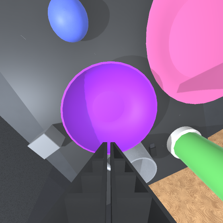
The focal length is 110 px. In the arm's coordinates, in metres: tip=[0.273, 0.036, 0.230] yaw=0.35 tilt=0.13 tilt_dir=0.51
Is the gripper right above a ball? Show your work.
Ball: pixel (68, 19)
Where the gripper would land: (100, 105)
Offset right in the picture ≈ -0.042 m
Offset up in the picture ≈ 0.130 m
Picture right, in the arm's axes = (cos(yaw), sin(yaw)) = (cos(0.35), sin(0.35)) = (0.939, 0.343)
Picture up, in the arm's axes = (-sin(yaw), cos(yaw)) = (-0.343, 0.939)
Move = offset right × picture right + offset up × picture up = -0.042 × (0.939, 0.343) + 0.130 × (-0.343, 0.939) = (-0.084, 0.108) m
Goal = tip + move = (0.273, 0.036) + (-0.084, 0.108) = (0.189, 0.144) m
Length of the move = √((-0.084)² + 0.108²) = 0.137 m
Lined up (within 0.02 m)? 0.137 ≥ 0.02, so no
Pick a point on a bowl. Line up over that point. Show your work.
Bowl: pixel (108, 107)
Where the gripper would land: (100, 105)
Offset right in the picture ≈ 0.019 m
Offset up in the picture ≈ -0.004 m
Picture right, in the arm's axes = (cos(yaw), sin(yaw)) = (cos(0.35), sin(0.35)) = (0.939, 0.343)
Picture up, in the arm's axes = (-sin(yaw), cos(yaw)) = (-0.343, 0.939)
Move = offset right × picture right + offset up × picture up = 0.019 × (0.939, 0.343) + (-0.004) × (-0.343, 0.939) = (0.019, 0.003) m
Goal = tip + move = (0.273, 0.036) + (0.019, 0.003) = (0.292, 0.039) m
Length of the move = √(0.019² + 0.003²) = 0.019 m
Already lined up (within 0.02 m)? 0.019 < 0.02, so yes
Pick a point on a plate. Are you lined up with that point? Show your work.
Plate: pixel (187, 48)
Where the gripper would land: (100, 105)
Offset right in the picture ≈ 0.182 m
Offset up in the picture ≈ 0.117 m
Picture right, in the arm's axes = (cos(yaw), sin(yaw)) = (cos(0.35), sin(0.35)) = (0.939, 0.343)
Picture up, in the arm's axes = (-sin(yaw), cos(yaw)) = (-0.343, 0.939)
Move = offset right × picture right + offset up × picture up = 0.182 × (0.939, 0.343) + 0.117 × (-0.343, 0.939) = (0.131, 0.172) m
Goal = tip + move = (0.273, 0.036) + (0.131, 0.172) = (0.404, 0.208) m
Length of the move = √(0.131² + 0.172²) = 0.216 m
Lined up (within 0.02 m)? 0.216 ≥ 0.02, so no
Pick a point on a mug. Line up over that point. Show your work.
Mug: pixel (141, 164)
Where the gripper would land: (100, 105)
Offset right in the picture ≈ 0.094 m
Offset up in the picture ≈ -0.140 m
Picture right, in the arm's axes = (cos(yaw), sin(yaw)) = (cos(0.35), sin(0.35)) = (0.939, 0.343)
Picture up, in the arm's axes = (-sin(yaw), cos(yaw)) = (-0.343, 0.939)
Move = offset right × picture right + offset up × picture up = 0.094 × (0.939, 0.343) + (-0.140) × (-0.343, 0.939) = (0.136, -0.099) m
Goal = tip + move = (0.273, 0.036) + (0.136, -0.099) = (0.409, -0.063) m
Length of the move = √(0.136² + (-0.099)²) = 0.168 m
Already lined up (within 0.02 m)? 0.168 ≥ 0.02, so no
